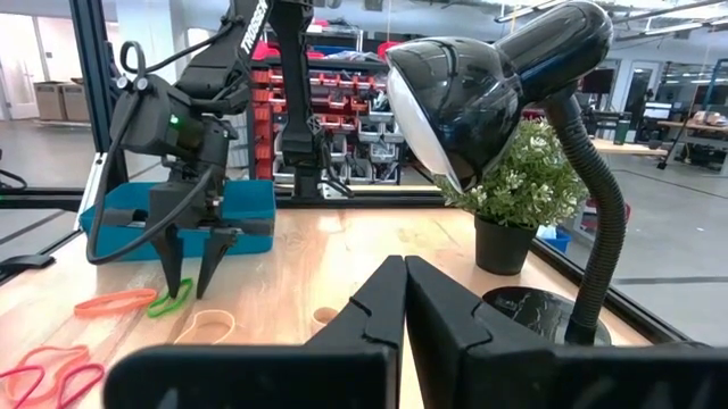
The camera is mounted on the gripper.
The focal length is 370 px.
[request] How far apart are the jaw tips and the lamp @ <463, 84> in millimeters? Number only.
[reply] 194
